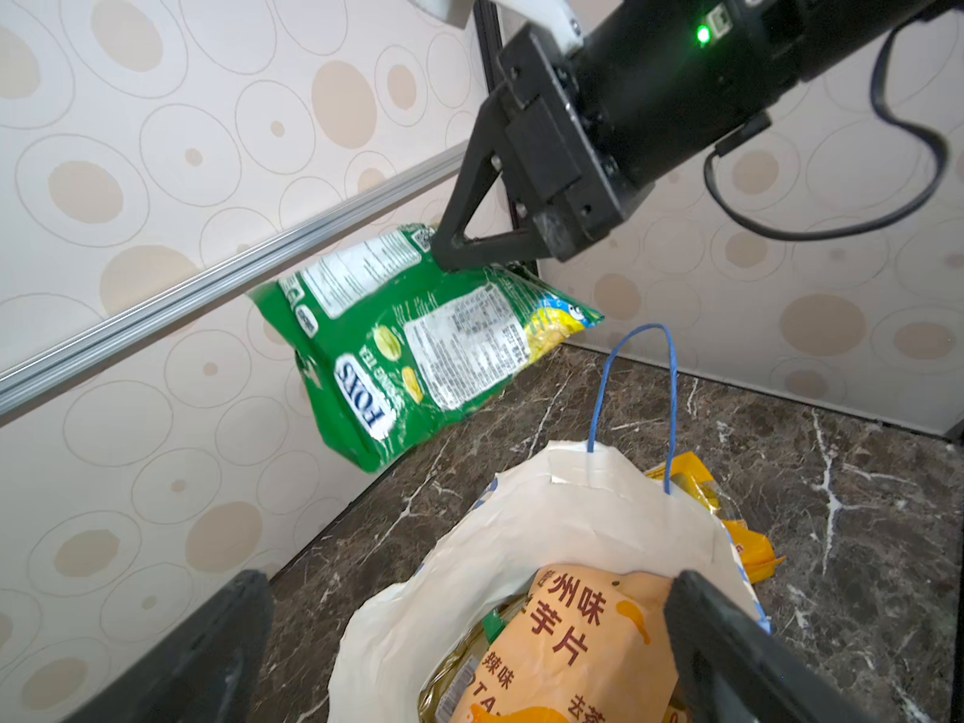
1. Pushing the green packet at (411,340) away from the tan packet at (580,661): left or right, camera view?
left
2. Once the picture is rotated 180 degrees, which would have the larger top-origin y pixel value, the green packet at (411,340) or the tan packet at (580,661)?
the green packet
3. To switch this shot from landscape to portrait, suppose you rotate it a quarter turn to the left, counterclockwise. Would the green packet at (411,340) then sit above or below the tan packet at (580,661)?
below
